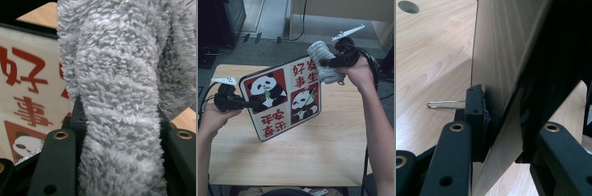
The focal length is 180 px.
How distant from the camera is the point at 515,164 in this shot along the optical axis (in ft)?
1.000

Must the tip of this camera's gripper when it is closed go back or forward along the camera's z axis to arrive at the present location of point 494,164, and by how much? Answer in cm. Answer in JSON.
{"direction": "back", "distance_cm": 1.8}

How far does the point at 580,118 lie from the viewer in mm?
472

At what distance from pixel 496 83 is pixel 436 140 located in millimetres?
209

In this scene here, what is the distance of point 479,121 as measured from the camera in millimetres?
84

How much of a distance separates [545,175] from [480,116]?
0.121 feet

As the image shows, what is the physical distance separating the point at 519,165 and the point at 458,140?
265 mm

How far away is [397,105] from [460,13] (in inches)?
13.52

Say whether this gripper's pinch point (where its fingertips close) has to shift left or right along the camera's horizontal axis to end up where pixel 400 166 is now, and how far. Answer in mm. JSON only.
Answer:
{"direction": "left", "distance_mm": 29}

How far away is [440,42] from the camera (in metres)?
0.387

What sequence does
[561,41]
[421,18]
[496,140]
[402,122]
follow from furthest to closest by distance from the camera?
1. [421,18]
2. [402,122]
3. [496,140]
4. [561,41]

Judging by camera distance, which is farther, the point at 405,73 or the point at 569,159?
the point at 405,73

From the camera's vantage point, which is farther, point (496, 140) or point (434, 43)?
point (434, 43)

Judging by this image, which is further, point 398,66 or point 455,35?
point 455,35

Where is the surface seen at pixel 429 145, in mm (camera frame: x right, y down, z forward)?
(-95, 69, 252)

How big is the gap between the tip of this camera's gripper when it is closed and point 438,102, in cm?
20.8

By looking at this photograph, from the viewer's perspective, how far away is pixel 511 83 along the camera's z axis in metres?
0.061

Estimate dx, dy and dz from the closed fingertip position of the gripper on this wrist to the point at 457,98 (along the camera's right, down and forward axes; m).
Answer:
(-0.065, -0.001, 0.211)

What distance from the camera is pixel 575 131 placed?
1.424 feet

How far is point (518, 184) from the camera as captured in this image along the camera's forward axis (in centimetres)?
28.7

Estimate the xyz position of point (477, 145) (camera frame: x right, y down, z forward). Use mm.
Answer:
(-8, 23, 85)

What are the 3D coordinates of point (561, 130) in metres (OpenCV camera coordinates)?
(0.029, 0.014, 0.080)

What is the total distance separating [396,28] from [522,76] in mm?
385

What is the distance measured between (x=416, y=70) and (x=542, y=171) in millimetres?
299

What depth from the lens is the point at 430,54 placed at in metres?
0.353

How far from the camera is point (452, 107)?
307 millimetres

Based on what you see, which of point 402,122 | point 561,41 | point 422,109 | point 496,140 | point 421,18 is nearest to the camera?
point 561,41
